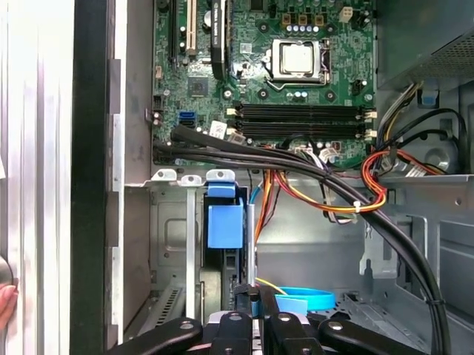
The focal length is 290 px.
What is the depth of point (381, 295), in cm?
31.4
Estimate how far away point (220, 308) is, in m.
0.18
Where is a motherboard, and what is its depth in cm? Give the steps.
Pixel: (252, 72)
Edge pixels: (153, 83), (372, 83)
Size in pixels = 372 - 153 = 219 px
True size: about 24.5 cm
Distance from the camera = focal length * true size / size in pixels = 290 * 24.5 / 219 = 32.4 cm
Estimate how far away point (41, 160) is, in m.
0.33
